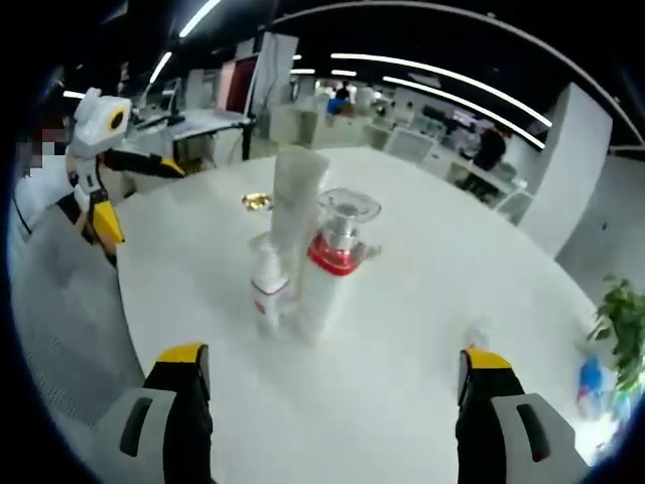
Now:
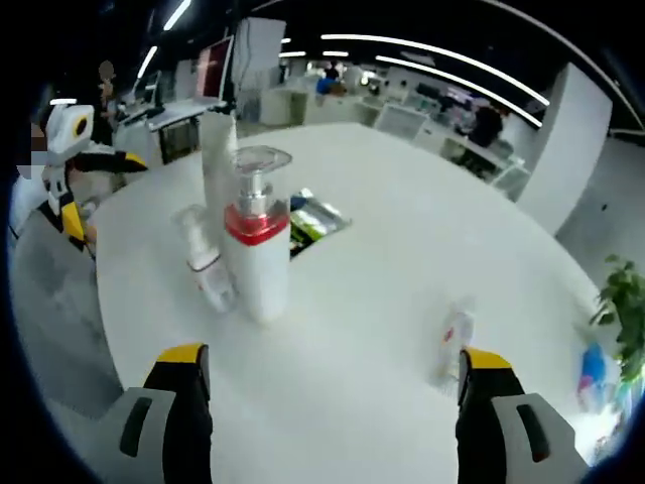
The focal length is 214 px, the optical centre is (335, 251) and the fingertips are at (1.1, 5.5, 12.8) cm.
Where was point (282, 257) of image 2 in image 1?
[351, 287]
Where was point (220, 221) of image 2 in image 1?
[301, 251]
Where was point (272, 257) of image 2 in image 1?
[348, 286]
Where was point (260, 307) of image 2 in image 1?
[321, 328]
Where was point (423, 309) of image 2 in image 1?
[446, 327]
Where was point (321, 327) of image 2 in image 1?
[363, 344]
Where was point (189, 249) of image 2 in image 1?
[263, 273]
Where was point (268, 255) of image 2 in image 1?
[346, 285]
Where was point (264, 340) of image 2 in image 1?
[309, 355]
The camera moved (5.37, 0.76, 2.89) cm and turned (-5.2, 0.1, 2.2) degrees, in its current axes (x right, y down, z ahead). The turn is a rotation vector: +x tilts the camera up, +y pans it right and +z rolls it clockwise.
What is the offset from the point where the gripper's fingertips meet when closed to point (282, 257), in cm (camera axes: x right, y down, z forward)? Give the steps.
Same point in image 1: (351, 287)
Lens distortion: small
With the camera's turn undone = (351, 287) rotated by (5.2, -0.1, -2.2) degrees = (351, 267)
Parallax in x = 351 - 282 = 69 px
Pixels from centre = 351 - 335 = 16 px
Depth = (focal length * move right - pixels from centre * move ahead) / parallax = (214 * 5.37 - 16 * 2.89) / 69 = (1149.18 - 46.24) / 69 = 1102.94 / 69 = 16.0 cm
Right of the camera = (x - centre x) * depth / focal length = (282 - 335) * 16.0 / 214 = -4.0 cm
Down from the camera = (y - centre y) * depth / focal length = (257 - 251) * 16.0 / 214 = 0.4 cm
Offset = (right, down, depth) - fingertips = (-4.0, 0.4, 16.0) - (1.1, 5.5, 12.8) = (-5.1, -5.1, 3.2) cm
Between the fingers? no
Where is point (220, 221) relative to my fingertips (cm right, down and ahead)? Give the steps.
Same point in image 1: (301, 251)
Lens distortion: too large to triangulate
Depth by eye: about 15.1 cm
Right of the camera: about -9.1 cm
Down from the camera: about -2.4 cm
Offset = (right, down, depth) - fingertips = (-9.1, -2.4, 15.1) - (1.1, 5.5, 12.8) = (-10.2, -7.9, 2.3) cm
Between the fingers? no
